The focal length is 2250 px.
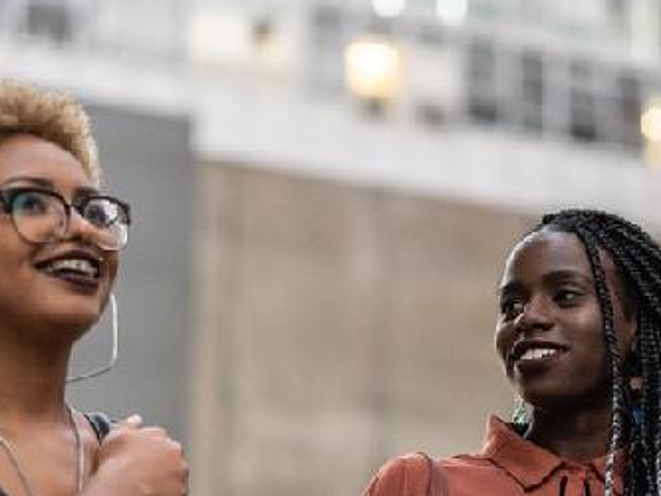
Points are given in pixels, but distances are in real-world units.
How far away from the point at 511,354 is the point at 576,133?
42.5 metres

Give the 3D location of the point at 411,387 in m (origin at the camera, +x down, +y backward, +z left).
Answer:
(1.42, -22.82, -0.82)

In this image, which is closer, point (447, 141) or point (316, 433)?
point (316, 433)

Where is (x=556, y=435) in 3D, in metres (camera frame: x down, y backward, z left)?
(0.36, -4.25, -0.43)

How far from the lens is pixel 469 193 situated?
4397 cm

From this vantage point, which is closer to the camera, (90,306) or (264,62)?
(90,306)

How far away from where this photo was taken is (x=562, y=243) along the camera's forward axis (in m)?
4.29

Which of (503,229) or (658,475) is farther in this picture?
(503,229)

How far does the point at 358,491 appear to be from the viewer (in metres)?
22.3

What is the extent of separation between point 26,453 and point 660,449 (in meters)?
1.33

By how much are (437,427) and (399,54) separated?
2349cm

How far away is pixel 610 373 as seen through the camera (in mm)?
4208

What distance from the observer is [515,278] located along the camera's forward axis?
4.27 m

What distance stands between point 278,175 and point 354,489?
3259 mm

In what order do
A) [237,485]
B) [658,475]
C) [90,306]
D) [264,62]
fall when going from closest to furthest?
[90,306] < [658,475] < [237,485] < [264,62]

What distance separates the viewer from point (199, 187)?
2217cm

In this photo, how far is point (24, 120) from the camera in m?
3.57

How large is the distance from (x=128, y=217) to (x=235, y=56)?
41.3 meters

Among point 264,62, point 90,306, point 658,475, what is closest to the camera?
point 90,306

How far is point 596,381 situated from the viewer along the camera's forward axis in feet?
13.8

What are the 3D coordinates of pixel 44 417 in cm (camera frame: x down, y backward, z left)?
(26, -342, 43)

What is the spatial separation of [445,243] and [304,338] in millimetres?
1844

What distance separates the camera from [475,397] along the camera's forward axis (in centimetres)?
2294
